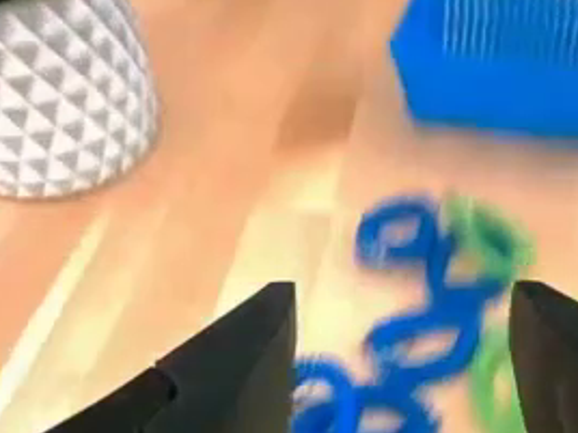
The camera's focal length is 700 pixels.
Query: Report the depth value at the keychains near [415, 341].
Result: That's 12.9 in.
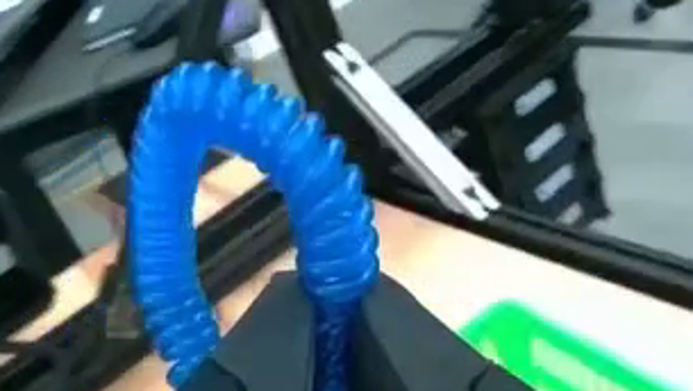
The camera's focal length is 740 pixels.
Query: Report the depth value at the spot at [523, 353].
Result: That's 13.2 in.
